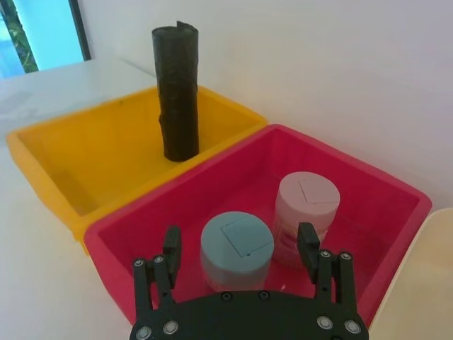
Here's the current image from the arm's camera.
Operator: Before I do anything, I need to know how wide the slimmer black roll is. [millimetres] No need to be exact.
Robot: roughly 44 mm
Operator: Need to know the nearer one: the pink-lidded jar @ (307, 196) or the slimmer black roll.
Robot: the pink-lidded jar
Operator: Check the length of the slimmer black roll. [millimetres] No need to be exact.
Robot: roughly 162 mm
